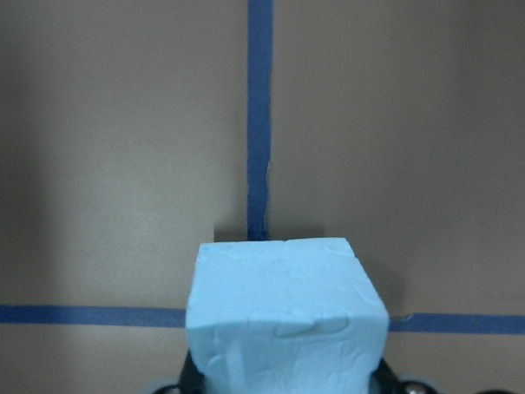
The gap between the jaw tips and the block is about 5.2 centimetres.
